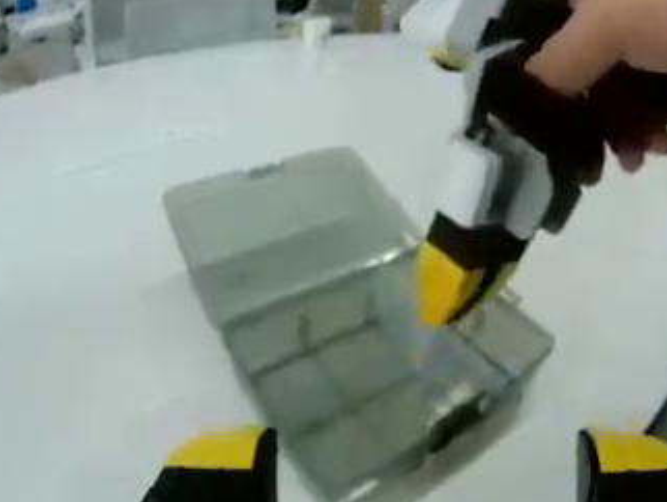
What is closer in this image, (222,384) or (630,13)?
(630,13)

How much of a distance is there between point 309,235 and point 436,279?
13.7 cm

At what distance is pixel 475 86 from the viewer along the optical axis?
0.15 meters

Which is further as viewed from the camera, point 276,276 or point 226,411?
point 276,276

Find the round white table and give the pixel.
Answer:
(7, 220)

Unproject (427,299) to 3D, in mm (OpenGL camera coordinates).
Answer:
(45, -24, -209)

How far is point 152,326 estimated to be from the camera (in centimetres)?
30.2

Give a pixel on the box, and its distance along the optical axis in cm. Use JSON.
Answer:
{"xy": [328, 324], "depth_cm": 29.0}

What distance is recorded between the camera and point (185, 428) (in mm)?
240

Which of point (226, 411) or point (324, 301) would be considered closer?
point (226, 411)

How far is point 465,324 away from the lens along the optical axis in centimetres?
30.2

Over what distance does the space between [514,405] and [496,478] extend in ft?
0.18

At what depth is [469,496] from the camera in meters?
0.21

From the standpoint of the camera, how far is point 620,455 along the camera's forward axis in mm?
76

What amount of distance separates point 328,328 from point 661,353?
26.9 centimetres

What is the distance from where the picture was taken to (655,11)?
9.7 cm

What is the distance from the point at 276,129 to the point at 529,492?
52.6 cm

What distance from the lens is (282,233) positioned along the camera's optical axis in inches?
12.44

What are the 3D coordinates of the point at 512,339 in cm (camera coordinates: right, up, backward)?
(11.4, -5.8, -26.3)
